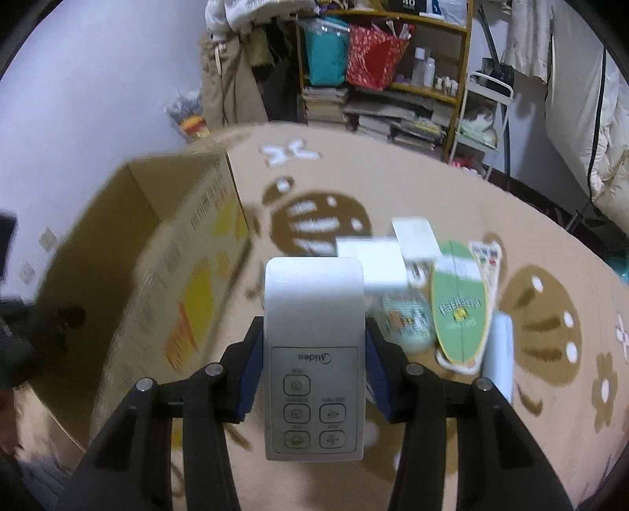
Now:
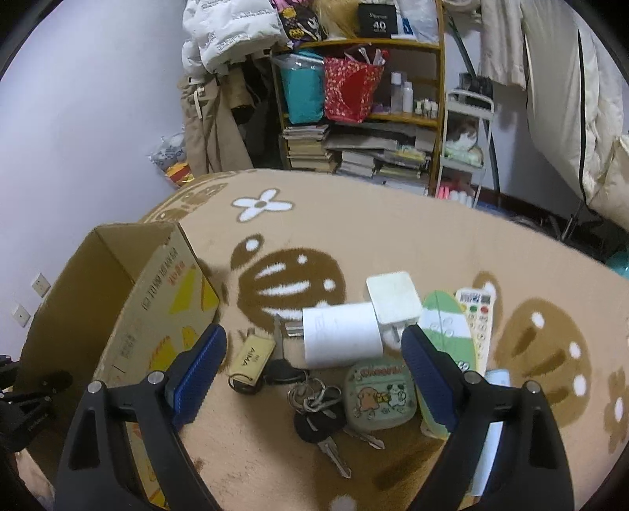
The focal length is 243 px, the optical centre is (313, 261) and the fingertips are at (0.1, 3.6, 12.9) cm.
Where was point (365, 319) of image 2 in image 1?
[392, 252]
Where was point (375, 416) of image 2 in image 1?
[401, 336]
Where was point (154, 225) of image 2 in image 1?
[196, 155]
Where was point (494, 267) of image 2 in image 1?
[501, 231]
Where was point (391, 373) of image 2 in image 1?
[414, 301]
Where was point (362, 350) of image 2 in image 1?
[389, 278]
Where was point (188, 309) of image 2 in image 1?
[226, 235]
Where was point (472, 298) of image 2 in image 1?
[482, 251]
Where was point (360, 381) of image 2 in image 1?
[388, 304]
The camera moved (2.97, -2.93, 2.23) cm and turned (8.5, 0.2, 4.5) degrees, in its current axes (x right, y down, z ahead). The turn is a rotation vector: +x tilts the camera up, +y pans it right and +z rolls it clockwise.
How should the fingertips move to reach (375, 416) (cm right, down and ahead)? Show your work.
In image 1: (401, 336)
Lens distortion: too large to triangulate
Depth ~ 13.8 cm
Right of the camera ~ 4.3 cm
Down from the camera ~ 10.7 cm
From the fingertips = (right, down, depth) - fingertips = (4.3, 10.7, 13.8) - (0.1, 3.6, 12.9) = (4.2, 7.1, 0.9) cm
Between the fingers? no
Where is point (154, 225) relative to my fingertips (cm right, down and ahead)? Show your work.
In image 1: (196, 155)
Lens distortion: too large to triangulate
Depth ~ 17.4 cm
Right of the camera ~ -13.5 cm
Down from the camera ~ -3.0 cm
From the fingertips = (right, down, depth) - fingertips = (-13.5, -3.0, 17.4) - (0.1, 3.6, 12.9) = (-13.6, -6.6, 4.5) cm
Between the fingers? no
